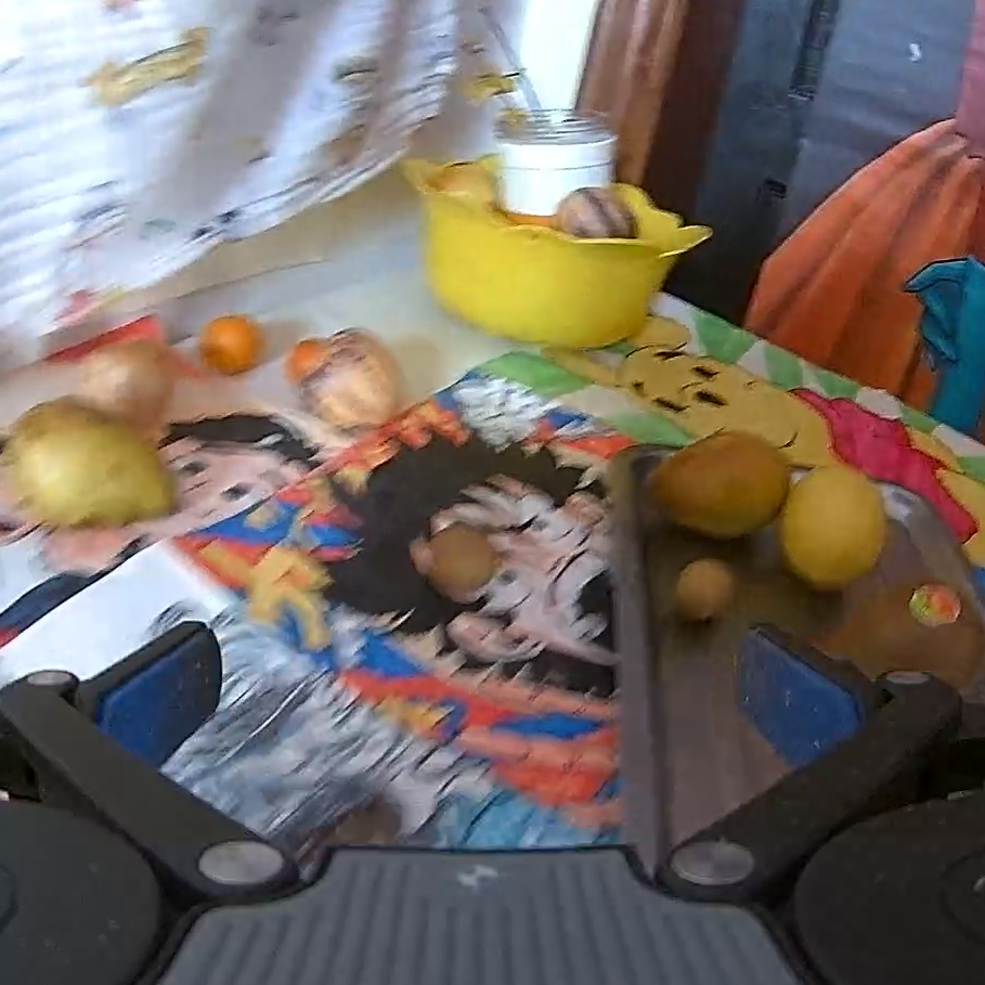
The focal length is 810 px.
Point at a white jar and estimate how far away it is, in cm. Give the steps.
Position in the image: (552, 154)
Edge pixels: (499, 166), (613, 160)
Size in the image = √((613 − 499)² + (166 − 160)²) = 114 px
Actual size ≈ 7.7 cm
Distance from the camera = focal length × actual size / size in the image = 810 × 7.7 / 114 = 54.7 cm
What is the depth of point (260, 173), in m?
0.441
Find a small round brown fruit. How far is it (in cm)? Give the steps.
Position in the image: (461, 560)
Edge pixels: (432, 534), (484, 586)
Size in the image = √((484 − 432)² + (586 − 534)²) = 74 px
Actual size ≈ 3.0 cm
Distance from the camera = focal length × actual size / size in the image = 810 × 3.0 / 74 = 32.8 cm
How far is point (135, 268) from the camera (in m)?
0.390
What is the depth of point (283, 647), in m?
0.272
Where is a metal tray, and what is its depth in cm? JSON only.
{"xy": [696, 761], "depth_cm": 26.9}
